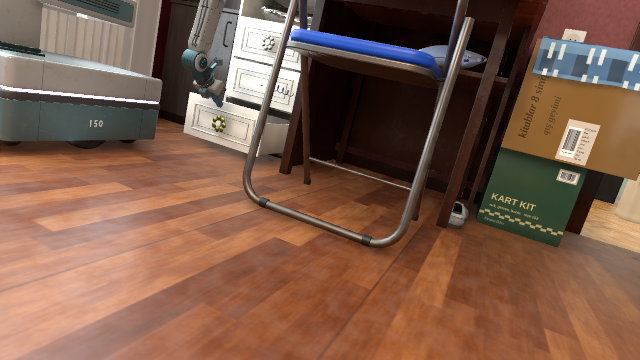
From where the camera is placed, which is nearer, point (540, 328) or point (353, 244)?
point (540, 328)

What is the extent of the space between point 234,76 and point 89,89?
779mm

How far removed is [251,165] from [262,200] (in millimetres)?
104

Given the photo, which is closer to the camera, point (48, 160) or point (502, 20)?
point (48, 160)

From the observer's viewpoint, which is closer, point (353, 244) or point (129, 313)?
point (129, 313)

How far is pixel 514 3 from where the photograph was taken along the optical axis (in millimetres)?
1161

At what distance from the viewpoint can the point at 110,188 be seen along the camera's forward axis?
94.5 centimetres

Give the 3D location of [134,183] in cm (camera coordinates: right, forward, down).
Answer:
(-48.3, 102.0, 0.9)

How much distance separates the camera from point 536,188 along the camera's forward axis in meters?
1.427

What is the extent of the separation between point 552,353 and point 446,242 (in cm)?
50.0

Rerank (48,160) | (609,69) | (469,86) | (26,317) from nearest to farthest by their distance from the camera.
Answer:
(26,317), (48,160), (609,69), (469,86)

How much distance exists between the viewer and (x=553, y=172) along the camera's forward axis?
4.595ft

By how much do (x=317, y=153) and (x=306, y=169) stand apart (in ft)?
1.743

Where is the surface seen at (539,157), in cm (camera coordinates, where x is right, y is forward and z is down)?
(79.1, 141.2, -8.1)

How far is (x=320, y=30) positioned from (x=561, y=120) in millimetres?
896

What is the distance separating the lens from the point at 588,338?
767 millimetres

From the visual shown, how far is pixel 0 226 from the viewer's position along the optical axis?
655 mm

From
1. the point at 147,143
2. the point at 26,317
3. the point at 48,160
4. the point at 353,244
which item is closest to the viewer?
the point at 26,317

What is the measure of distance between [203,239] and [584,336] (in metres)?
0.779

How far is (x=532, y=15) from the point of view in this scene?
127.0 cm

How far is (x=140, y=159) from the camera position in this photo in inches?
49.44

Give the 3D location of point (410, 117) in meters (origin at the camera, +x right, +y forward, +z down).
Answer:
(0.451, 1.952, -0.311)

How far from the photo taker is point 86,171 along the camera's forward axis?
3.356 ft
